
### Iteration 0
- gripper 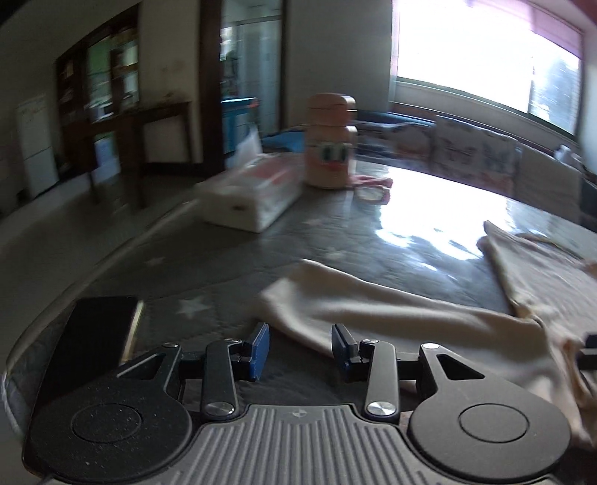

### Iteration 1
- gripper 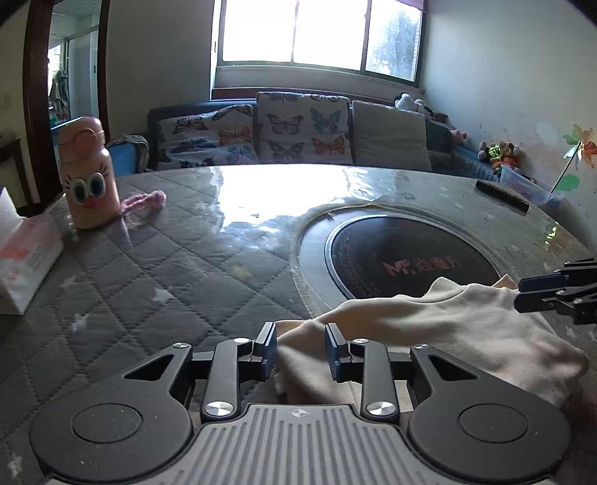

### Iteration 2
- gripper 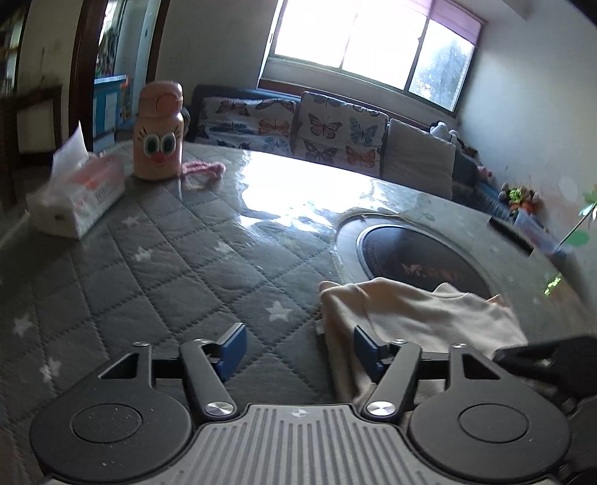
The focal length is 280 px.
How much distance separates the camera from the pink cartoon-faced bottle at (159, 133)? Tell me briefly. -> Roughly 32.2cm.
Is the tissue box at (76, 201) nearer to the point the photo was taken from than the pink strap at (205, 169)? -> Yep.
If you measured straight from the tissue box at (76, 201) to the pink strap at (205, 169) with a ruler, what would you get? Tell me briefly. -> It's about 22.0cm.
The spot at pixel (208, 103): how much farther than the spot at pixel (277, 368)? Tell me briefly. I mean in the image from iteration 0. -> I'd say 191.4cm.
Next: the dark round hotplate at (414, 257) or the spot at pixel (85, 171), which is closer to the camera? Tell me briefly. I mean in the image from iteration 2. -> That would be the spot at pixel (85, 171).
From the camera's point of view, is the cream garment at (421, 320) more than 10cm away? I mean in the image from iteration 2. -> Yep.
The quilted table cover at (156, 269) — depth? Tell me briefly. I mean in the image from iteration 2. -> It's about 23.7cm away.
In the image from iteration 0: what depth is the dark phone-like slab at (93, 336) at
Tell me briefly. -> The depth is 16.3cm.
